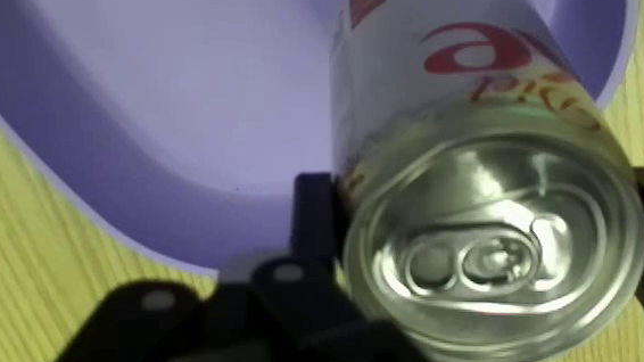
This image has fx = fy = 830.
### Camera-to-silver Diet Coke can near [478, 58] range in cm? Answer in JSON.
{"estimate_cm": 16.2}

### Camera-to-purple plate near [158, 11] range in cm? Answer in JSON.
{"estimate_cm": 25.9}

### Camera-to-point [379, 171] range in cm? Answer in JSON.
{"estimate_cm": 14.6}

### Camera-to-point [439, 44] range in cm? Answer in JSON.
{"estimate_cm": 17.0}

### Camera-to-point [101, 223] range in cm? Answer in JSON.
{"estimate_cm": 27.1}

### Camera-to-point [131, 16] range in cm? Answer in JSON.
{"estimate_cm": 26.1}

### Depth to point [533, 138], please. Use cm. Answer in JSON.
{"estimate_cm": 13.8}

